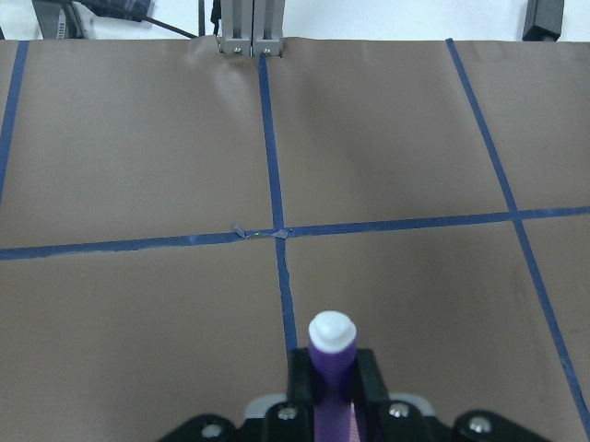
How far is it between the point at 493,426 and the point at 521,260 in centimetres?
34.3

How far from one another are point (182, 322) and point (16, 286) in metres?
0.135

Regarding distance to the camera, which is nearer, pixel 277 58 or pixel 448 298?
pixel 448 298

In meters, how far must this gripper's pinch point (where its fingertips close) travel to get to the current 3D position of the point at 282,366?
0.188

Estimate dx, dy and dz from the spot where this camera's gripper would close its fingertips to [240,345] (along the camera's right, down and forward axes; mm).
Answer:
(-59, 42, 179)

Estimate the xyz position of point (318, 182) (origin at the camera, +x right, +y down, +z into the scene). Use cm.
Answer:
(1.9, -3.6, 41.1)

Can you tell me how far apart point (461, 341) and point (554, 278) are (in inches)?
4.67

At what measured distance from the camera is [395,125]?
1.481ft

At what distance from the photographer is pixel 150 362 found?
0.327 metres

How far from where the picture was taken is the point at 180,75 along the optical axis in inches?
17.48

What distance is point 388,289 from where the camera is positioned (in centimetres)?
37.5

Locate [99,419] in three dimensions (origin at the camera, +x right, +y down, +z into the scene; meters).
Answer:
(-0.145, 0.144, 0.307)

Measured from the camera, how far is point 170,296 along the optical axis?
349 mm

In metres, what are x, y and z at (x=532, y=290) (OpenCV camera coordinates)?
(0.215, 0.065, 0.393)

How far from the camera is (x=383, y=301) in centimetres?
37.0

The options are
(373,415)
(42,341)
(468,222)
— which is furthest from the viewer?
(468,222)

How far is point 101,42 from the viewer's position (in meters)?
0.449

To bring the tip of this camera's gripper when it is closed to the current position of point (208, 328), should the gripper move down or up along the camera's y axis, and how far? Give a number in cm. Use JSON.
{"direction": "down", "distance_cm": 2.8}

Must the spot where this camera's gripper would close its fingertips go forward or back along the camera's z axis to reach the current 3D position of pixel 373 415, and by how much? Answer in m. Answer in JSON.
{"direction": "back", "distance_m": 0.043}

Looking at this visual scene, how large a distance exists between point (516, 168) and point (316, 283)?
0.252 meters

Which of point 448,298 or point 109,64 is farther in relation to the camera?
point 109,64

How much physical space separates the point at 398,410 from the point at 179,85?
0.406 meters

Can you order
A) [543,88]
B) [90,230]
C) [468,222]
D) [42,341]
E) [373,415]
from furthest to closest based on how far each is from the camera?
[543,88], [468,222], [90,230], [42,341], [373,415]

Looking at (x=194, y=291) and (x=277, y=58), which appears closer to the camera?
(x=194, y=291)

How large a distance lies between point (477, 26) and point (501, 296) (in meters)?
0.444

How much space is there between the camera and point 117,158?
395 millimetres

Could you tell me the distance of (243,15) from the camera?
41.8 cm
